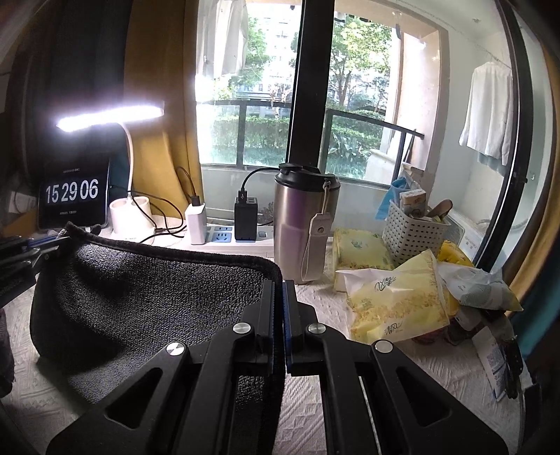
Distance of the steel tumbler at 305,224 from the lens? -> Around 0.269 meters
Please report how much more distance separates the camera from the power strip at 231,242 than from the spot at pixel 292,270. -> Around 0.057 meters
Distance of the white basket at 413,235 from the lens? -> Around 0.299 meters
Find the real distance, not the image one, between the power strip at 231,242 and the white basket at 413,235. -> Around 0.308 meters
Which is further into the scene, the towel at 158,298 or the spot at pixel 371,171? -> The spot at pixel 371,171
Compute the depth of the spot at pixel 170,192 in camera coordinates. -> Around 0.383 meters
Need depth of the spot at pixel 165,131 from the camera. -> Around 0.312 meters
